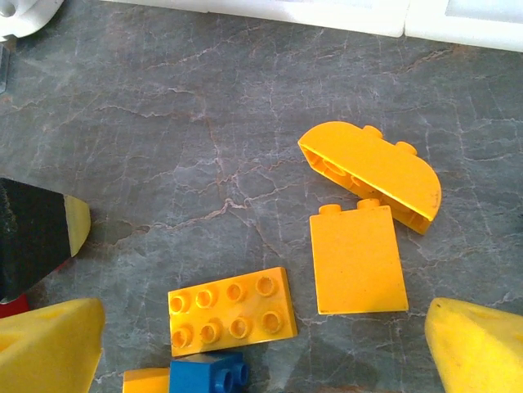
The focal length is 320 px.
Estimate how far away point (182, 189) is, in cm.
19.7
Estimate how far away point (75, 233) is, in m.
0.189
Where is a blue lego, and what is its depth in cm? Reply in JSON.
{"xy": [221, 372], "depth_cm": 13.0}
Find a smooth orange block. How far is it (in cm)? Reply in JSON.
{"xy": [358, 274], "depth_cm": 11.8}
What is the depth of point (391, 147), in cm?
12.9
